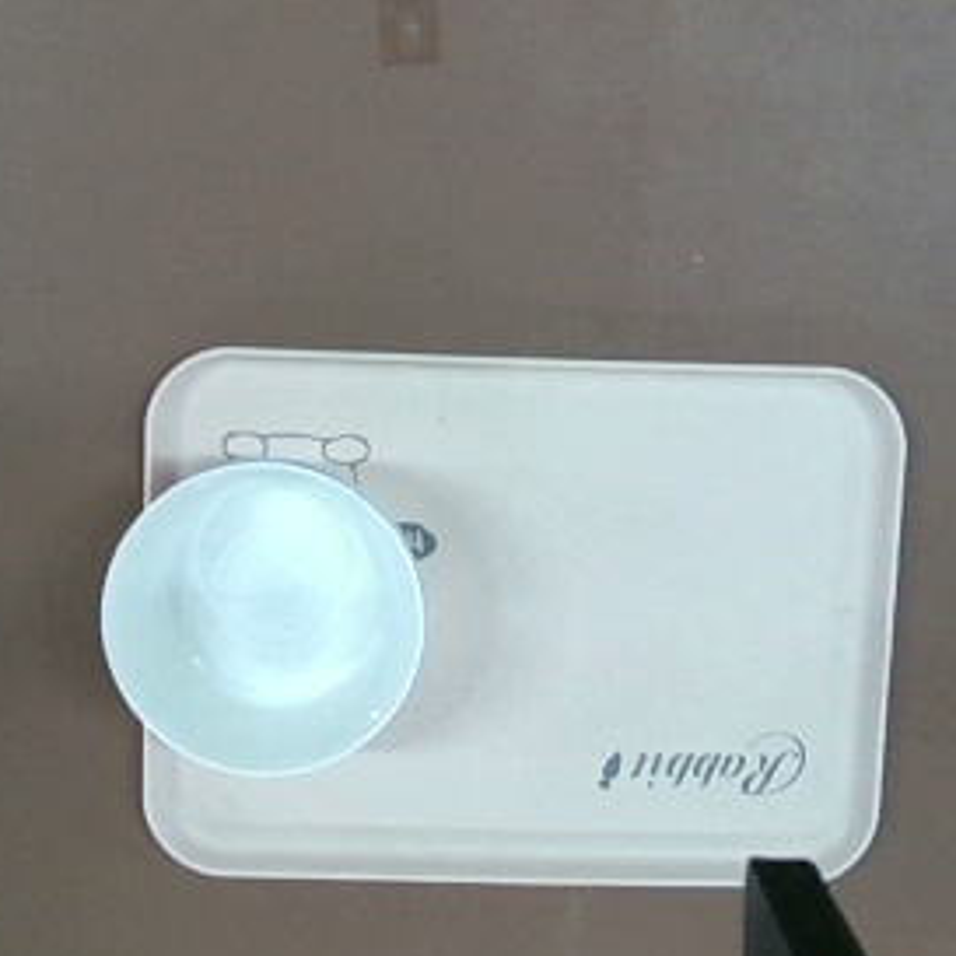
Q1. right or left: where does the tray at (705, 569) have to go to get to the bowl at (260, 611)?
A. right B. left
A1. B

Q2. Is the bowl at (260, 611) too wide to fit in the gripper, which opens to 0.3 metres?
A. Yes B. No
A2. B

